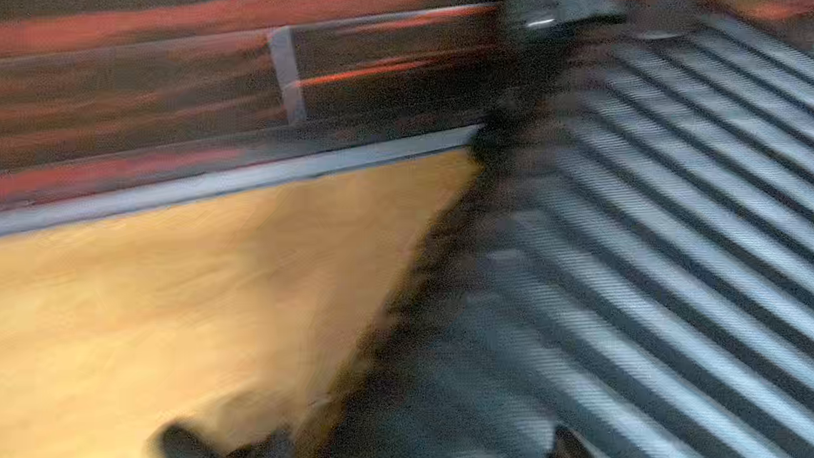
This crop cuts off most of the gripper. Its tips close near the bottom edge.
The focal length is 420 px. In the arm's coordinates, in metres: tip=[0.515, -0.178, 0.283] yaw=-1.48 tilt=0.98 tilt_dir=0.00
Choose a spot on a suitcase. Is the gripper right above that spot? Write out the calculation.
Suitcase: at (707, 218)
Spot straight below the gripper: (380, 445)
Gap right in the picture ≈ 0.149 m
Gap up in the picture ≈ 0.086 m
Picture right, in the arm's axes = (cos(yaw), sin(yaw)) = (cos(-1.48), sin(-1.48)) = (0.091, -0.996)
Picture up, in the arm's axes = (-sin(yaw), cos(yaw)) = (0.996, 0.091)
Move = gap right × picture right + gap up × picture up = 0.149 × (0.091, -0.996) + 0.086 × (0.996, 0.091) = (0.099, -0.141) m
Target = tip + move = (0.515, -0.178) + (0.099, -0.141) = (0.614, -0.319) m
Distance to move = √(0.099² + (-0.141)²) = 0.172 m
Lined up (within 0.02 m)? 0.172 ≥ 0.02, so no
